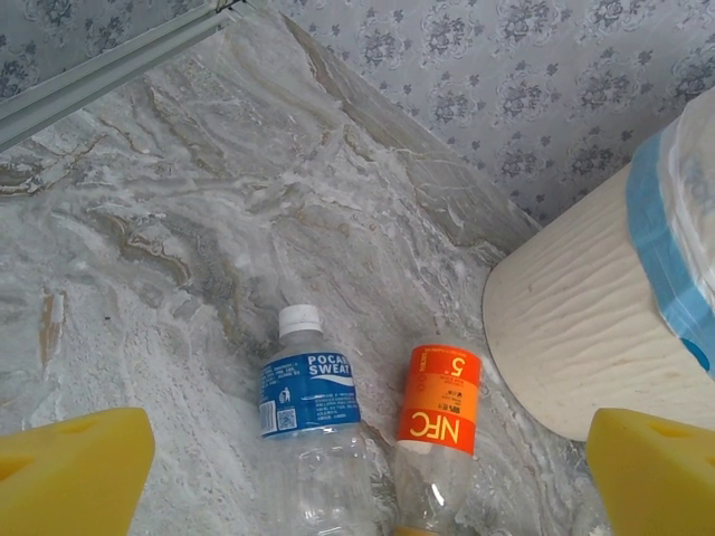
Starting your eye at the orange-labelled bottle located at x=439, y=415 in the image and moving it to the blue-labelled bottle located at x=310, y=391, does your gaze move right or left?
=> left
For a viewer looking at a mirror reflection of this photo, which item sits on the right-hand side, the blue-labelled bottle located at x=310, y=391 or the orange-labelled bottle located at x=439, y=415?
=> the blue-labelled bottle
